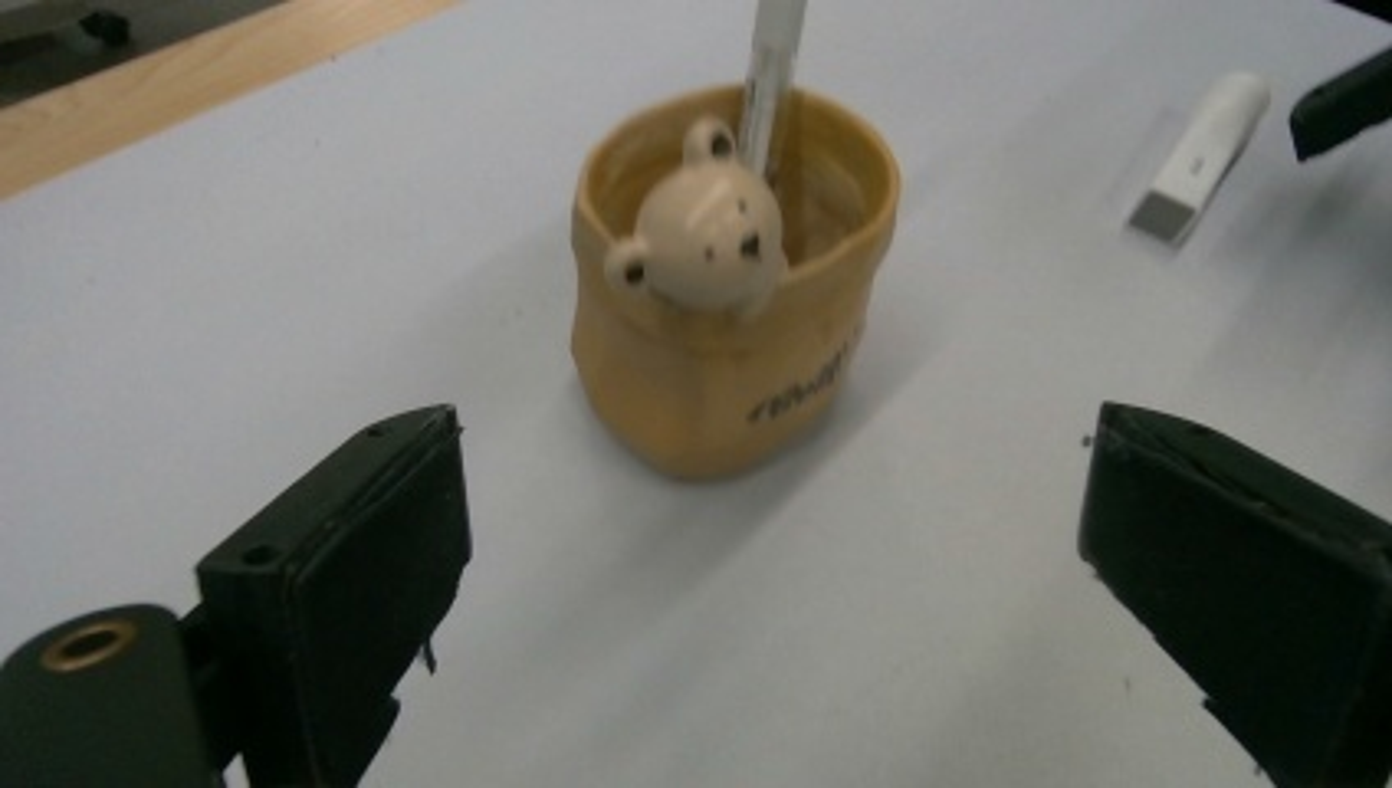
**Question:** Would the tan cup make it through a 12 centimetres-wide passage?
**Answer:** Yes.

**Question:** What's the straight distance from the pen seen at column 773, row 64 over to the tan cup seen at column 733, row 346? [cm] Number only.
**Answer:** 7.4

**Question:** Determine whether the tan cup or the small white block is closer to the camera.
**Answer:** tan cup

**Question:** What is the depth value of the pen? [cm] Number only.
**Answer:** 17.5

